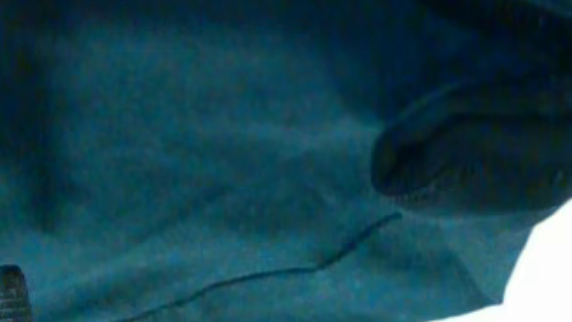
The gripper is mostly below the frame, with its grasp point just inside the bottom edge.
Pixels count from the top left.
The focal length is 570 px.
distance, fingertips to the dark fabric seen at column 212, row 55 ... 51mm
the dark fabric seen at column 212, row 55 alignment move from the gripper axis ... left 19mm / up 35mm
